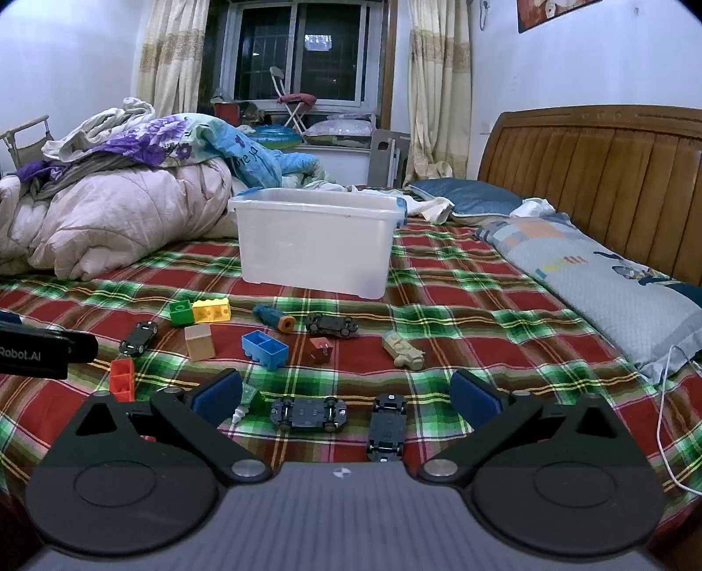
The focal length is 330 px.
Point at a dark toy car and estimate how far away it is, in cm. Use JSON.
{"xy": [318, 324], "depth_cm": 39.8}
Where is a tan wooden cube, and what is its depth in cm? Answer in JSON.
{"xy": [198, 336], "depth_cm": 32.1}
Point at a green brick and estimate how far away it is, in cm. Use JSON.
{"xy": [181, 310], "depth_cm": 38.5}
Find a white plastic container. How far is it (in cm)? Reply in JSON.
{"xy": [325, 240], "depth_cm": 47.9}
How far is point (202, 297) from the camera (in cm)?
46.3
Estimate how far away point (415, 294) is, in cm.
52.0
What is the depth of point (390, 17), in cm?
180.1
